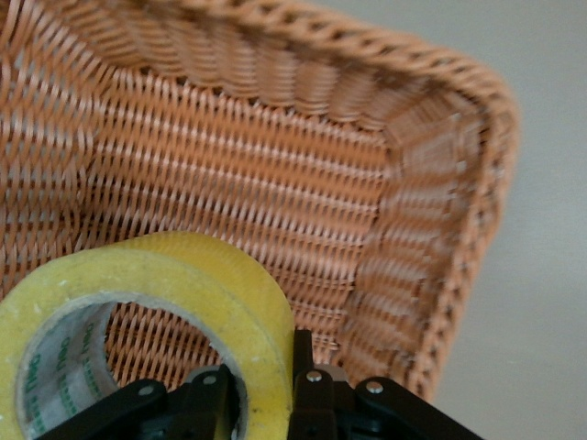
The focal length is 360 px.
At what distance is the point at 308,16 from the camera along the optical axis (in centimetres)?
14.7

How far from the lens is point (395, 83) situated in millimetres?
168

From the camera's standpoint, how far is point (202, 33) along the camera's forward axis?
0.164 m

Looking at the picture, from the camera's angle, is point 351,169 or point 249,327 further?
point 351,169

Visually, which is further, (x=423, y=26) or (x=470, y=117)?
(x=423, y=26)

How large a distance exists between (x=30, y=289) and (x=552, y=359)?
304mm

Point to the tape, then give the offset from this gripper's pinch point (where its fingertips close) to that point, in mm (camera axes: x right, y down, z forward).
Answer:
(211,275), offset (-15, -43, -54)

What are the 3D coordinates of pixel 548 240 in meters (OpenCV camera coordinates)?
(0.168, 0.013, 0.234)

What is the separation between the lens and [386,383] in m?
0.110

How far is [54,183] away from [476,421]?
0.306 m

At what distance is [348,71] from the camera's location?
0.166m

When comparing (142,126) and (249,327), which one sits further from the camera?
(142,126)

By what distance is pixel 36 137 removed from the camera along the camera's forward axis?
17.3 centimetres

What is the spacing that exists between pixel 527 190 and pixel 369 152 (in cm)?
11.0

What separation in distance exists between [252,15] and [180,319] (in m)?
0.172

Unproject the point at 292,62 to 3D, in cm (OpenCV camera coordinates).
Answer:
(-0.2, -7.6, 17.0)

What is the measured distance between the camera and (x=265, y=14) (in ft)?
0.488

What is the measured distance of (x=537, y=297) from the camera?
0.781ft
